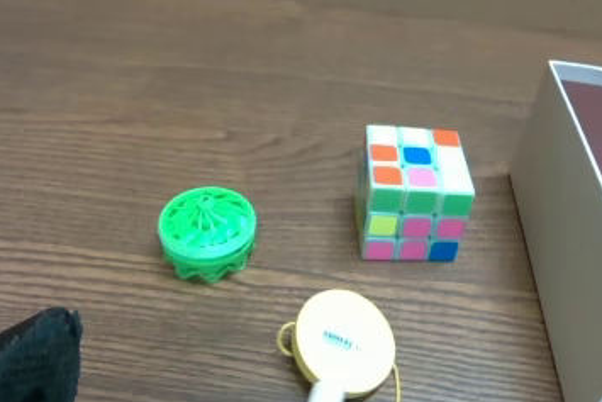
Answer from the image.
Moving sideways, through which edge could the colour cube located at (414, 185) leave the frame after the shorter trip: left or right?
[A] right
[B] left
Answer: [A] right
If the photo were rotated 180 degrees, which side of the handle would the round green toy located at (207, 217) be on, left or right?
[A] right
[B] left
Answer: [A] right
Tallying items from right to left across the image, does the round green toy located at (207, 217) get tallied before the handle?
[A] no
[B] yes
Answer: [A] no
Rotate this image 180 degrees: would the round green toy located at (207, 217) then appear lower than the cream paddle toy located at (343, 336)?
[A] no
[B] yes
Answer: [B] yes
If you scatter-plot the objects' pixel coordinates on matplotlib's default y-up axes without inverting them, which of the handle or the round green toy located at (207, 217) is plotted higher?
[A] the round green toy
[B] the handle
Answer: [B] the handle
